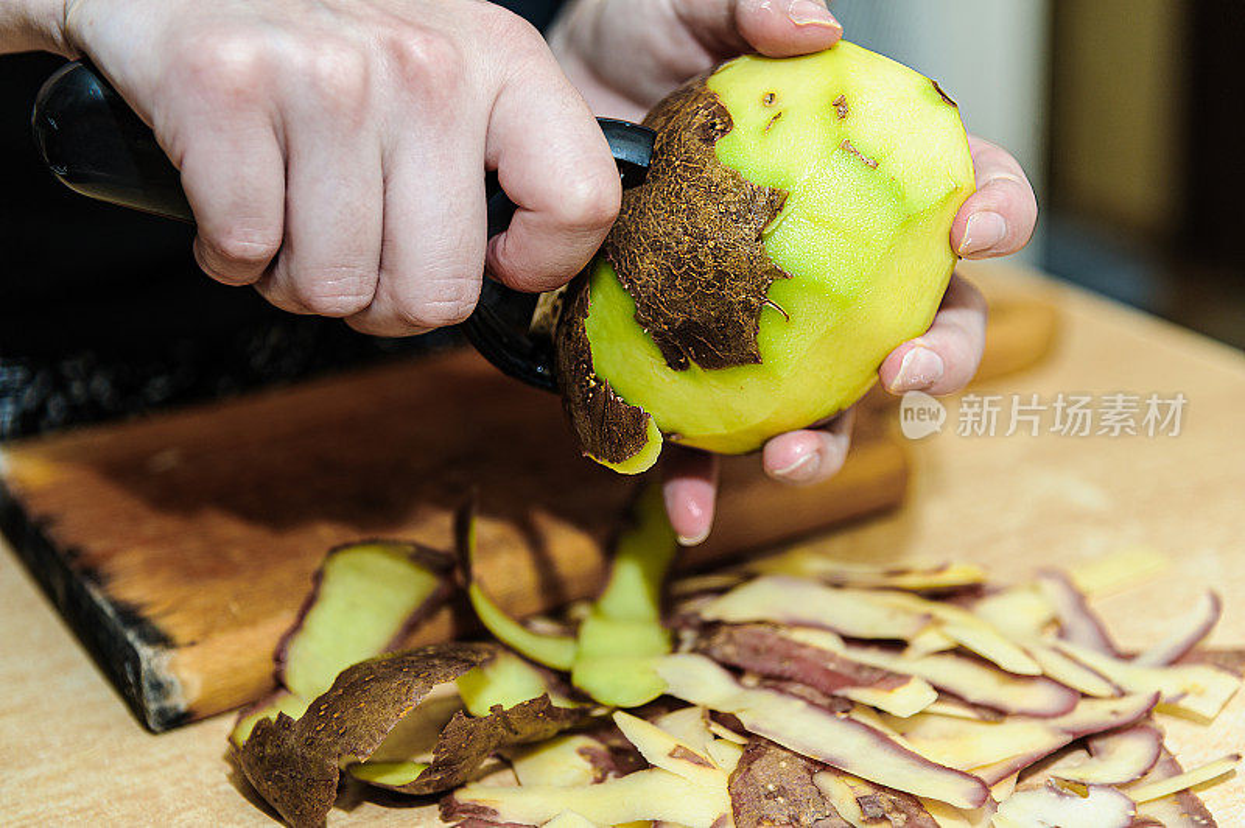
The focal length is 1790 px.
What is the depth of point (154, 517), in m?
0.554
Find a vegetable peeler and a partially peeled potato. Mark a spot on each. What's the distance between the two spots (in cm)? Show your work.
Vegetable peeler: at (153, 187), depth ≈ 41.4 cm
Partially peeled potato: at (764, 254), depth ≈ 42.6 cm
Offset across the image ≈ 14.3 cm
Depth offset = 42.6 - 41.4 = 1.2 cm
Straight-line distance = √(offset across the image² + depth offset²) = √(14.3² + 1.2²) = 14.4 cm
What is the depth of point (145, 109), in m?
0.399
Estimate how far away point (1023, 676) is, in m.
0.472
